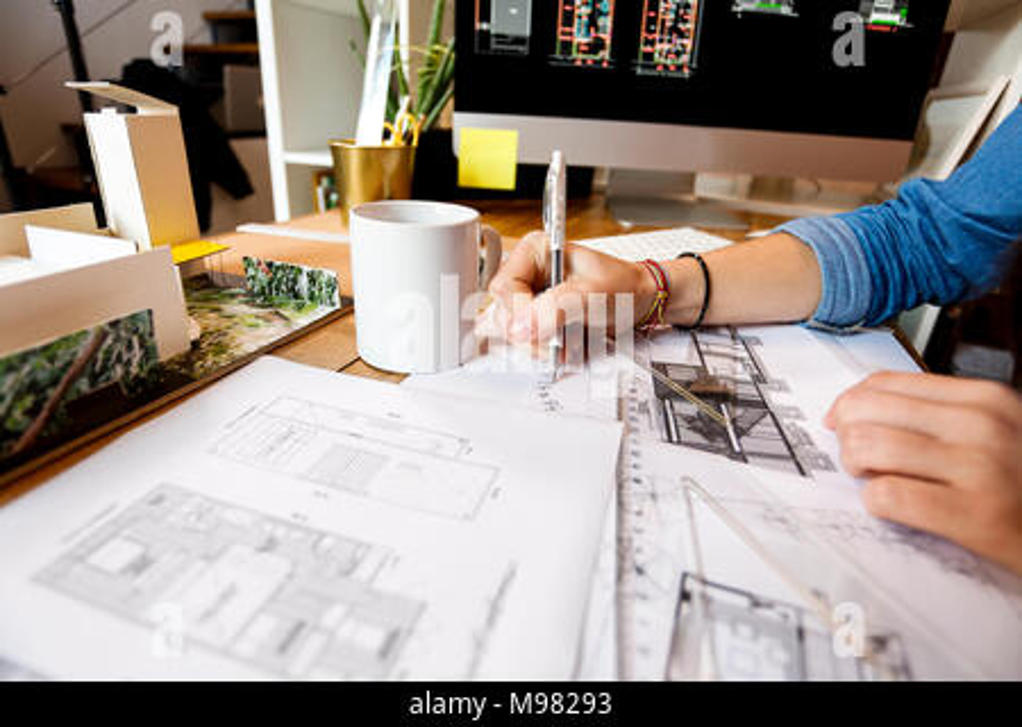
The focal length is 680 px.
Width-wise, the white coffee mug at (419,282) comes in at 7.3 centimeters.
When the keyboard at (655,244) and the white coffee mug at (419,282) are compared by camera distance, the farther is the keyboard.
